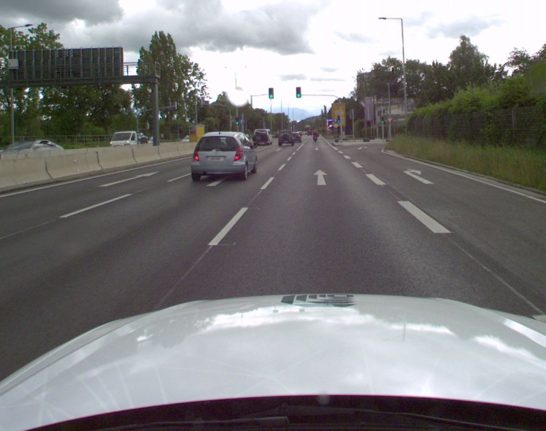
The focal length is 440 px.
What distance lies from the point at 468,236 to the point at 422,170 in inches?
421

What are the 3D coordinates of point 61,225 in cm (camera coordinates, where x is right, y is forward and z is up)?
(-351, 797, -10)

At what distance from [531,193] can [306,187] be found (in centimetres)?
570

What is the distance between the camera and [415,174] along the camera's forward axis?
48.5 feet

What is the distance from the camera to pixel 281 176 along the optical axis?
1526 centimetres

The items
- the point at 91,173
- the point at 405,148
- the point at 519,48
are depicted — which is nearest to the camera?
the point at 91,173

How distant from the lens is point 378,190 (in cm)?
1129

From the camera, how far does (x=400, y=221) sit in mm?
7415

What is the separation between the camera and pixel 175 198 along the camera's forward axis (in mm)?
10679

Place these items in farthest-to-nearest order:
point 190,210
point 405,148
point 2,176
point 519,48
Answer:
point 519,48, point 405,148, point 2,176, point 190,210

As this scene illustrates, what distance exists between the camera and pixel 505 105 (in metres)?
17.6

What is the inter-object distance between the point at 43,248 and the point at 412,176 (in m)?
11.1

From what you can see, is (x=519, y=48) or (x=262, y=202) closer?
(x=262, y=202)

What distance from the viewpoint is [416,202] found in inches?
364

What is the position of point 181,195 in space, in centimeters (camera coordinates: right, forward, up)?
(-221, 1135, 54)

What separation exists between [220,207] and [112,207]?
233cm

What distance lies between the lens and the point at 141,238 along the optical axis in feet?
22.6

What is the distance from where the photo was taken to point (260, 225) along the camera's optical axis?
7.44 metres

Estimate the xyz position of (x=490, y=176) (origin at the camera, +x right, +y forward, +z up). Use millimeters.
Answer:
(7072, 13798, 1201)

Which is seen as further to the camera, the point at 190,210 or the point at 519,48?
the point at 519,48

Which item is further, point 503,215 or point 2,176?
point 2,176

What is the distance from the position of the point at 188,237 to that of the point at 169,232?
60 centimetres

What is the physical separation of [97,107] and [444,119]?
5836 centimetres
